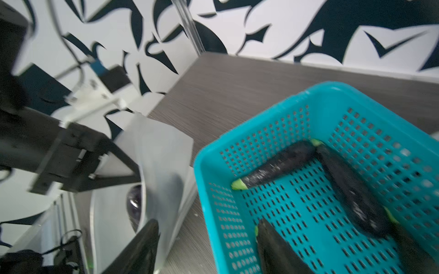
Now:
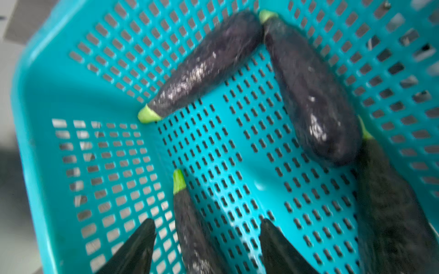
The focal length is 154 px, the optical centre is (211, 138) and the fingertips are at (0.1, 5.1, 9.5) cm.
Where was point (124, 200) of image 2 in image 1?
[230, 236]
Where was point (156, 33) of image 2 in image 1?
[257, 145]
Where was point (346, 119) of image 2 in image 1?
[376, 208]
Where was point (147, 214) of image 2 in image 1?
[241, 251]
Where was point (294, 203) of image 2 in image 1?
[353, 266]
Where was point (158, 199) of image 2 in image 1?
[247, 244]
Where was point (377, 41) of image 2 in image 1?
[388, 165]
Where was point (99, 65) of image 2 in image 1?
[227, 156]
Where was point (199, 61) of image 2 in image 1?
[281, 162]
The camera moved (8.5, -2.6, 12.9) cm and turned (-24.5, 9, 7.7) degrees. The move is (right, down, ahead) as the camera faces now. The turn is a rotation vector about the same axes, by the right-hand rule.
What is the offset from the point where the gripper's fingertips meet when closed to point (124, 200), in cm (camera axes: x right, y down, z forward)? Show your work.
In image 1: (230, 236)
Lens distortion: small
With the camera's turn undone = (230, 236) rotated by (24.5, -9, -7.7) degrees = (211, 158)
Shift in x = 211 - 124 = 87 px
Pixels from centre = 211 - 211 = 0 px
Depth = (focal length * move right - pixels from centre * move ahead) / shift = (154 * 8.5 - 0 * 12.9) / 87 = (1309 - 0) / 87 = 1309 / 87 = 15.0 cm
Right of the camera: about -8.5 cm
Down from the camera: about 5.7 cm
Offset = (right, down, depth) - fingertips = (-8.5, 5.7, 15.0) - (0.1, 5.1, 9.5) = (-8.6, 0.6, 5.5) cm
If I closed now, would that point be between the fingertips? no
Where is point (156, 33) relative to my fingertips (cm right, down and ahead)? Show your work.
In image 1: (257, 145)
Lens distortion: small
With the camera's turn undone = (257, 145) rotated by (24.5, -9, -7.7) degrees = (230, 72)
Shift in x = 230 - 156 = 74 px
Pixels from centre = 230 - 211 = 19 px
Depth = (focal length * move right - pixels from centre * move ahead) / shift = (154 * 8.5 - 19 * 12.9) / 74 = (1309 - 245.1) / 74 = 1063.9 / 74 = 14.4 cm
Right of the camera: about -5.1 cm
Down from the camera: about -9.2 cm
Offset = (right, down, depth) - fingertips = (-5.1, -9.2, 14.4) - (0.1, 5.1, 9.5) = (-5.2, -14.3, 4.9) cm
If I closed now, would that point be between the fingertips? no
